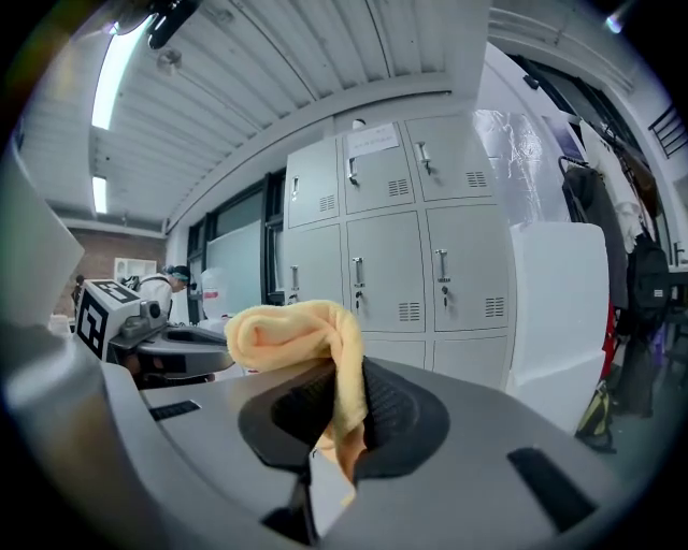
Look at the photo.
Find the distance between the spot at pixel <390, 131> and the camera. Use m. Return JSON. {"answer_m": 0.557}
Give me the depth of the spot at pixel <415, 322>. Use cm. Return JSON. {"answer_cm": 52.2}
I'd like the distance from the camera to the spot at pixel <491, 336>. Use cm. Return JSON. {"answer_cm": 42.0}
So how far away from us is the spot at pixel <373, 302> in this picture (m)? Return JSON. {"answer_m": 0.579}
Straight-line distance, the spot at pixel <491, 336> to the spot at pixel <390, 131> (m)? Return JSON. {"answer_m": 0.896}
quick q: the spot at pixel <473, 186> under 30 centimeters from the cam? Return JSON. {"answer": false}
